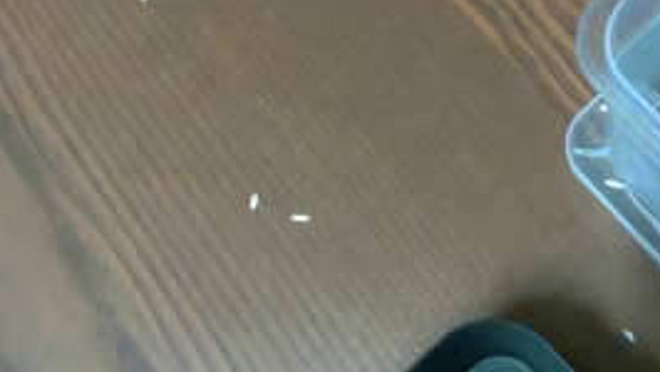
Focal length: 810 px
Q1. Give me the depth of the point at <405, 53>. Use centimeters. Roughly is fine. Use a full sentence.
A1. The point at <405, 53> sits 34 cm from the camera.

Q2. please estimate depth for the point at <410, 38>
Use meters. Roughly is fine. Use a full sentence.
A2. The point at <410, 38> has a depth from the camera of 0.35 m.

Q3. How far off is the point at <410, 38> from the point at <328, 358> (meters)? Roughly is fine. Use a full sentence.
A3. The Euclidean distance from the point at <328, 358> to the point at <410, 38> measures 0.14 m.

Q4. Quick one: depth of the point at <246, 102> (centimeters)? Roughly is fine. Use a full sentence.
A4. The point at <246, 102> lies at roughly 36 cm from the camera.

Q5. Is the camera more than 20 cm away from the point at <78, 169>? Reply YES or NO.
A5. YES

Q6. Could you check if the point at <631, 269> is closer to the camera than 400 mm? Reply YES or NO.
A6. YES

